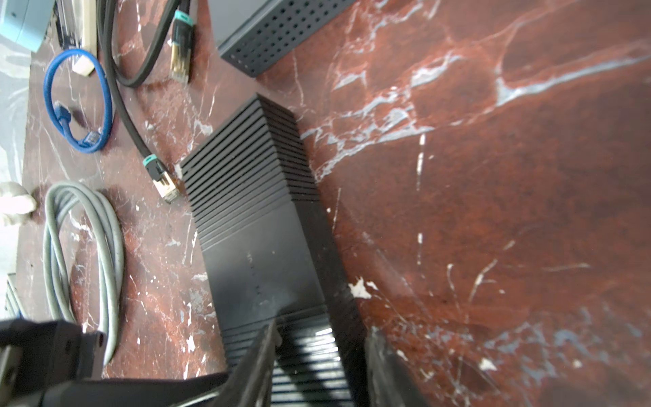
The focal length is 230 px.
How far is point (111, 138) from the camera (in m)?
0.247
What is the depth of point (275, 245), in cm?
9.9
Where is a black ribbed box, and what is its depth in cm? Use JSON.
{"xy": [274, 267], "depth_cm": 9.9}
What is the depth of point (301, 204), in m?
0.099
